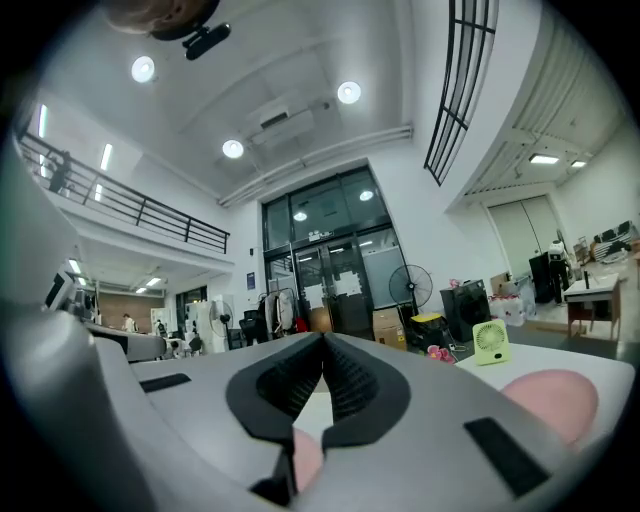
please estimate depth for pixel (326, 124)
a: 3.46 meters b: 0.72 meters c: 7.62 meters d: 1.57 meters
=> a: 3.46 meters
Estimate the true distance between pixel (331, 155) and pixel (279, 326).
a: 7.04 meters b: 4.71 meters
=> b: 4.71 meters
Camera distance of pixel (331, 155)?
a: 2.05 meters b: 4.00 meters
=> b: 4.00 meters
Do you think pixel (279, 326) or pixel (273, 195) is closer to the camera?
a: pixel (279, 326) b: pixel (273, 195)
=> a: pixel (279, 326)
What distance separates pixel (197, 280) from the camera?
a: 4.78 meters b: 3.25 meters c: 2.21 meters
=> a: 4.78 meters
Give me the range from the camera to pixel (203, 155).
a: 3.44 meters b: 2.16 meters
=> a: 3.44 meters
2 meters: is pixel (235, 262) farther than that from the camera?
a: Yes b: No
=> a: Yes
